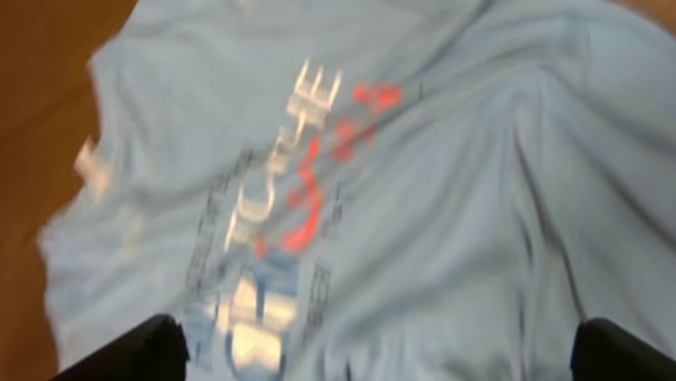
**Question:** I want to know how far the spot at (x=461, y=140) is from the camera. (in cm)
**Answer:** Maybe 34.2 centimetres.

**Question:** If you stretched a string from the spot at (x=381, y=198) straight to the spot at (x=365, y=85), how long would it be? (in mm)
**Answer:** Looks like 80 millimetres.

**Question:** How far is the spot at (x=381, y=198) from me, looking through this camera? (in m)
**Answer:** It's 0.372 metres away.

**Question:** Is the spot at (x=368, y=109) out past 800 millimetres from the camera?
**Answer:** No

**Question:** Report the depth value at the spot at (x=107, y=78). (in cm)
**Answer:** That's 45.9 centimetres.

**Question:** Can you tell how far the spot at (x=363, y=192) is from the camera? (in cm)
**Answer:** The spot at (x=363, y=192) sits about 37.7 centimetres away.

